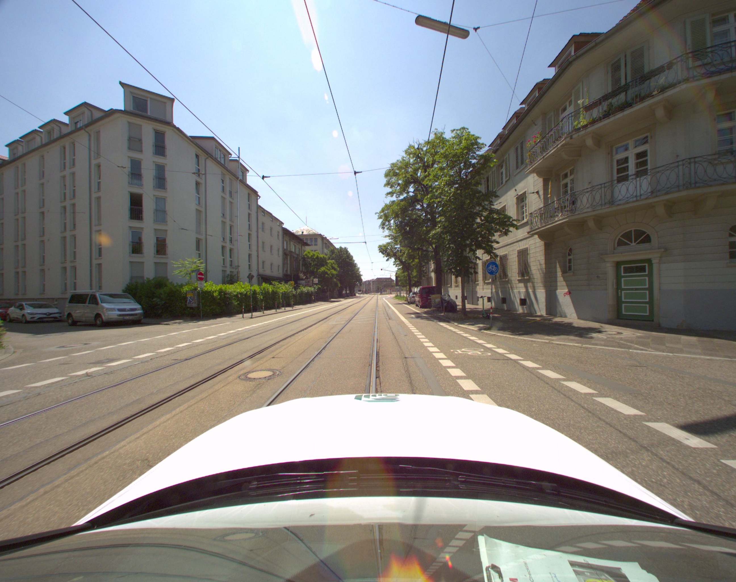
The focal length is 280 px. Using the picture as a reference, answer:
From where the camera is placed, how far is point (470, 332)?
10.9 metres

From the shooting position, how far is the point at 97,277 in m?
22.7

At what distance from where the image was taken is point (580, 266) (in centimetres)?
1236

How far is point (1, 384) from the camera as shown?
4.77 meters

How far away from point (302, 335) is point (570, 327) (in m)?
10.5

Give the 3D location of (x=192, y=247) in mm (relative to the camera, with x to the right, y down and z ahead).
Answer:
(-16580, -3831, 25325)

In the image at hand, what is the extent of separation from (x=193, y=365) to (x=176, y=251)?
2199 cm

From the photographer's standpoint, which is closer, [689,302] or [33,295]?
[689,302]

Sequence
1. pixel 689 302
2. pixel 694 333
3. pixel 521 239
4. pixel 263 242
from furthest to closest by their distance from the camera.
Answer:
pixel 263 242, pixel 521 239, pixel 689 302, pixel 694 333

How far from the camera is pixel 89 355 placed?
7.20m

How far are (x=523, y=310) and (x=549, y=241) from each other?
451cm

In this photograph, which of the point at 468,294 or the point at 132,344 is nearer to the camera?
the point at 132,344

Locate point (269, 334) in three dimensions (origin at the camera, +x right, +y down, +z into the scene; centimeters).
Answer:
(-388, 166, 1034)

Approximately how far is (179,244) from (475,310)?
24968 millimetres

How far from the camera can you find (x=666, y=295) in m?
9.74

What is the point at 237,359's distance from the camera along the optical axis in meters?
6.49

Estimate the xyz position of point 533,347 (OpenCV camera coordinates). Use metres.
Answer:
(4.51, 1.61, 7.77)

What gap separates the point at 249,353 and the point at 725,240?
15057 millimetres

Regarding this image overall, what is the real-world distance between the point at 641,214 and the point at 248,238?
38.1m

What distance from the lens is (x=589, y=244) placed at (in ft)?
38.7

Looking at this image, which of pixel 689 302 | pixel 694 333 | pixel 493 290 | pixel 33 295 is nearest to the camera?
pixel 694 333

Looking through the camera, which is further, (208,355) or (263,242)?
(263,242)

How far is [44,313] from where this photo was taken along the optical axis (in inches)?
751
